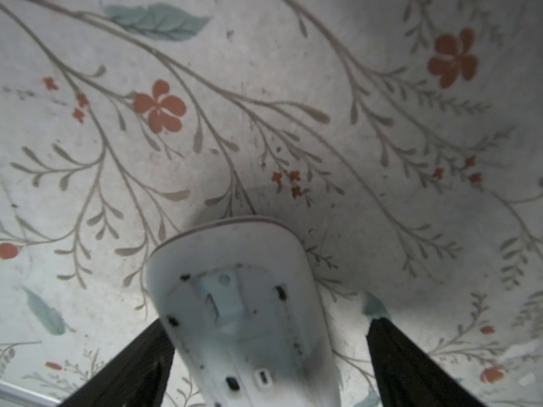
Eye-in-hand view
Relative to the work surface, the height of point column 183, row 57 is 0 mm.
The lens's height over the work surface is 78 mm.
